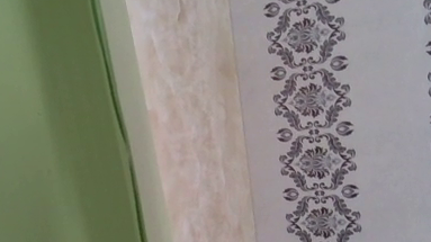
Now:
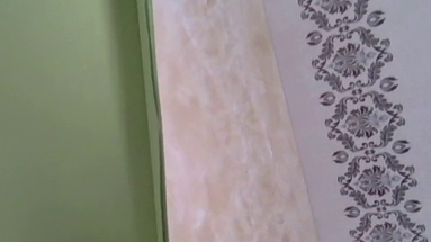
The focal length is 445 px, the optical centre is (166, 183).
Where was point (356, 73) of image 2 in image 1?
[314, 114]
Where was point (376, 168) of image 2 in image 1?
[324, 209]
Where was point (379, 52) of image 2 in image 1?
[339, 96]
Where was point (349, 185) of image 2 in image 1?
[296, 223]
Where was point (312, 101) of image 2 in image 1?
[269, 135]
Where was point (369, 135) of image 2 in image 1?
[321, 176]
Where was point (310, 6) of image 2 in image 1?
[277, 41]
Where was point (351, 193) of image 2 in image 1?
[297, 231]
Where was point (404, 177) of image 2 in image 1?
[350, 221]
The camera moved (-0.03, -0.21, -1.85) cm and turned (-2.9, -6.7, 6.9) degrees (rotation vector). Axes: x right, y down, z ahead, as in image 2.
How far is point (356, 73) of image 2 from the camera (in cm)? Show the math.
In image 1: (314, 114)
Lens distortion: small
Without the rotation = (314, 114) rotated by (2.9, 6.7, -6.9) degrees = (365, 65)
Shift in x = 365 - 356 = 9 px, too small to triangulate
Depth by eye: about 41.4 cm
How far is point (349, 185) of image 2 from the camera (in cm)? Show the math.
In image 1: (296, 223)
Lens distortion: small
Without the rotation = (296, 223) rotated by (2.9, 6.7, -6.9) degrees = (357, 182)
Shift in x = 357 - 349 = 8 px, too small to triangulate
Depth by eye: about 44.7 cm
